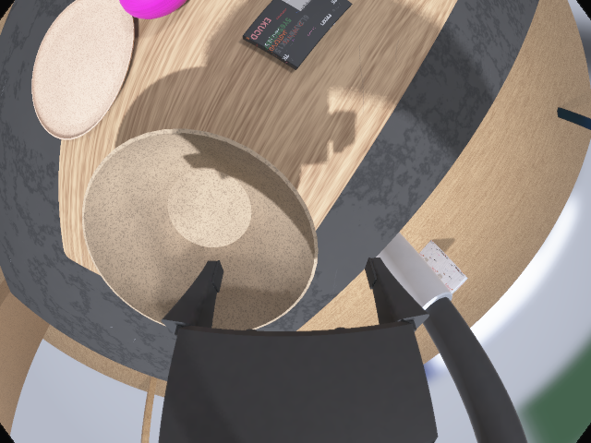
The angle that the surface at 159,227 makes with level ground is 54°.
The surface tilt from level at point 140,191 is 57°.
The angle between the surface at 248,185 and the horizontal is 53°.
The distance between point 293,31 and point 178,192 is 7 inches.
